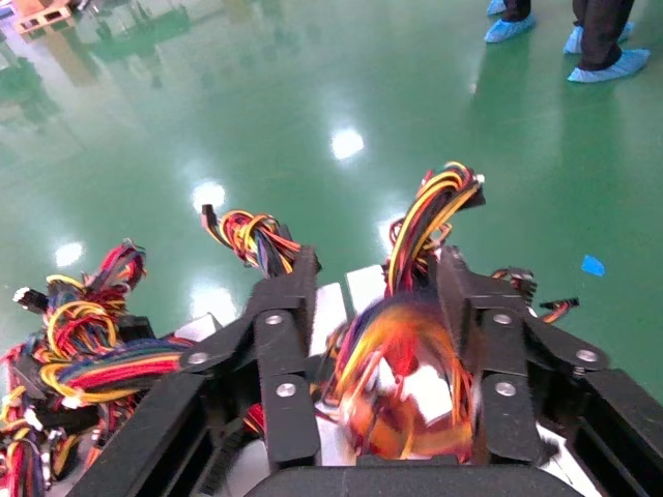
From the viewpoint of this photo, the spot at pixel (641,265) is 1.1 metres away.
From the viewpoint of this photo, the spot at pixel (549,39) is 2.0 metres away.
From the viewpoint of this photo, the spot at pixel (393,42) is 2.3 metres away.
